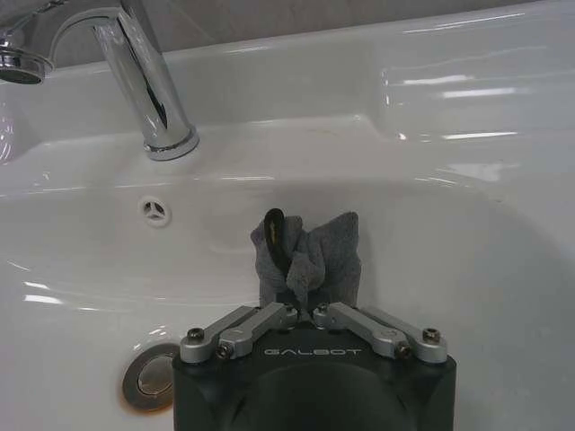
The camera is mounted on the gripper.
Q: distance between pixel x=345, y=15 and pixel x=163, y=340? I need it in millimeters. 318 mm
Q: distance between pixel x=96, y=57 and pixel x=335, y=215? I need it in millimeters. 285 mm
Q: distance between pixel x=23, y=216 and pixel x=24, y=415? I need it in millimeters. 165 mm
Range to pixel x=96, y=57? I need it in millimeters. 343 mm
